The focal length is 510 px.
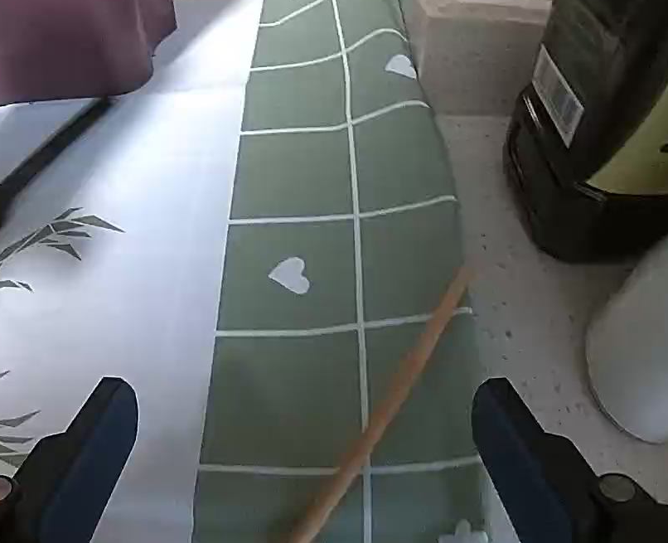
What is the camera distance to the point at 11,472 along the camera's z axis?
0.435ft

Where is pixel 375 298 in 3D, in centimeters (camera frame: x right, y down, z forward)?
(1.4, 0.9, 17.0)

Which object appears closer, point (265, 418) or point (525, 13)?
point (265, 418)

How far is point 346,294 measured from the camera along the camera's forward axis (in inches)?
6.79

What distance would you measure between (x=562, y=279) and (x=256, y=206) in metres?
0.122

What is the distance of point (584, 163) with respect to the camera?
14.8cm

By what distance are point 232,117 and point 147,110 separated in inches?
1.75

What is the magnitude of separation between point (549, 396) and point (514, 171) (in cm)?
9.1

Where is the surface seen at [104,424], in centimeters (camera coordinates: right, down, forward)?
(-4.4, 3.0, 8.8)

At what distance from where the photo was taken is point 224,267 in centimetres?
18.2

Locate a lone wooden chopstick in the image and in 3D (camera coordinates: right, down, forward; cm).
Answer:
(348, 471), at (0.5, 5.7, 13.9)

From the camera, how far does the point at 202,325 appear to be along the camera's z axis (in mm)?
169

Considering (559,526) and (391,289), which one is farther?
(391,289)

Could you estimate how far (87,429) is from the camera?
84 millimetres

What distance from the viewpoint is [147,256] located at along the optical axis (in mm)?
184

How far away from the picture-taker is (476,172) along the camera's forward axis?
209 millimetres

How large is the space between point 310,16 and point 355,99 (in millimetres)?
77

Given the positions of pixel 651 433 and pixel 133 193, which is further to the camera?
pixel 133 193
